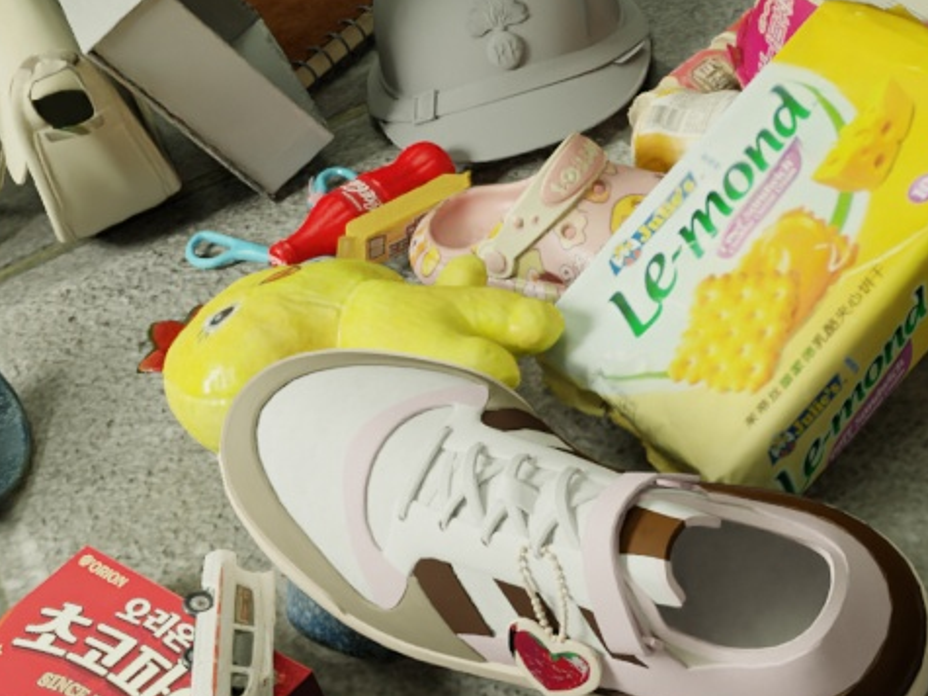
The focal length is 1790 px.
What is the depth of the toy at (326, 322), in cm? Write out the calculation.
Edges: (163, 390), (558, 309)
Real span: about 18.5 cm
Apparent span = sqrt((558 - 163)^2 + (390 - 309)^2) = 403 px
Distance from the camera = focal length * real span / apparent span = 1790 * 18.5 / 403 = 82.2 cm
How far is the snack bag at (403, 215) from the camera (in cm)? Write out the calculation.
Edges: (335, 254), (469, 187)
Real span: about 8.2 cm
Apparent span = sqrt((469 - 335)^2 + (254 - 187)^2) = 150 px
Distance from the camera = focal length * real span / apparent span = 1790 * 8.2 / 150 = 97.9 cm
